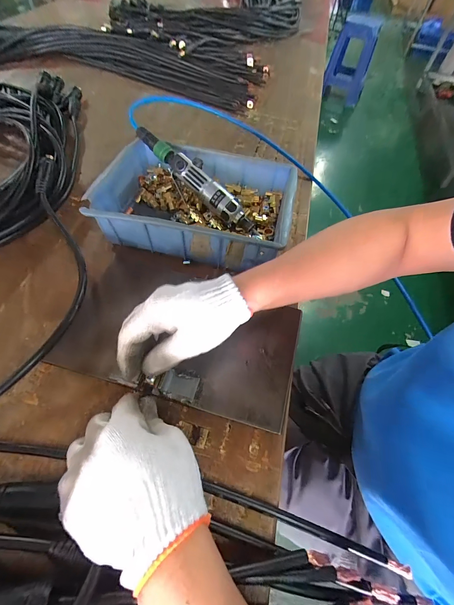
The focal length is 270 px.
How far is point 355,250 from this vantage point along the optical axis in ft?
1.085

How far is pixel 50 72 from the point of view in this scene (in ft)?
2.399

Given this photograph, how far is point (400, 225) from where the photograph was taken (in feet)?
1.047

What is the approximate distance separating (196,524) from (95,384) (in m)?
0.202

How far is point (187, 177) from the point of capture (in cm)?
44.6

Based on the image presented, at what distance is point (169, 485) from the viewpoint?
19.5 cm

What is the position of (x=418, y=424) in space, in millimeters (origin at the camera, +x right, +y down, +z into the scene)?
(193, 123, 271)

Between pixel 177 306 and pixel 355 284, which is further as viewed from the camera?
pixel 355 284

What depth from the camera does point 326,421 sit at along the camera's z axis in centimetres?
44.1

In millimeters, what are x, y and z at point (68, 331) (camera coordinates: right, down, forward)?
(-202, 37, 342)

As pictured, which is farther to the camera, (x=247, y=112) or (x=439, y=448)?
(x=247, y=112)

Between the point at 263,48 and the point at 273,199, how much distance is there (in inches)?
39.41

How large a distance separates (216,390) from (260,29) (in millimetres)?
1449

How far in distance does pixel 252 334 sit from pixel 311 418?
0.668 feet

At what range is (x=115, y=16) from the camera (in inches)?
42.25

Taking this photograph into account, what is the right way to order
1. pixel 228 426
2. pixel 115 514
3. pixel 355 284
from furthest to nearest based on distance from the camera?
pixel 355 284, pixel 228 426, pixel 115 514

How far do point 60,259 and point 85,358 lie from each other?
177 millimetres

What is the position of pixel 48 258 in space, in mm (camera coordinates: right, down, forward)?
(-275, -68, 415)

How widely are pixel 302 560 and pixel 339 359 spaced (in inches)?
13.70

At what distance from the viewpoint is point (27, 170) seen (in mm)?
454

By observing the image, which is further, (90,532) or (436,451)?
(436,451)

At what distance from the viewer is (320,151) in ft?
7.004

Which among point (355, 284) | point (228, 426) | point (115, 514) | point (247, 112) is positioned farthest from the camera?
point (247, 112)
